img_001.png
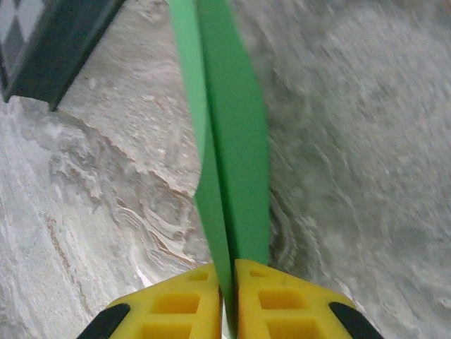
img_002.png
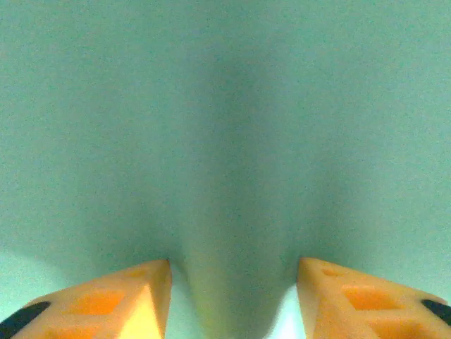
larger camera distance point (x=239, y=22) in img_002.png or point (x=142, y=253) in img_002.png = point (x=142, y=253) in img_002.png
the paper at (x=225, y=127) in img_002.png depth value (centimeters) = 7.5
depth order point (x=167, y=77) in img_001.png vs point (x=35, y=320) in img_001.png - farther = point (x=35, y=320) in img_001.png
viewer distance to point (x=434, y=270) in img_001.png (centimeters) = 10.6
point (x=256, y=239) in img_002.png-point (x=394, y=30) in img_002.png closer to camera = point (x=394, y=30) in img_002.png
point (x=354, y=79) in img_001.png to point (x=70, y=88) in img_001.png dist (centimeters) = 26.2
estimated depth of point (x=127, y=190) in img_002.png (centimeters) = 8.2
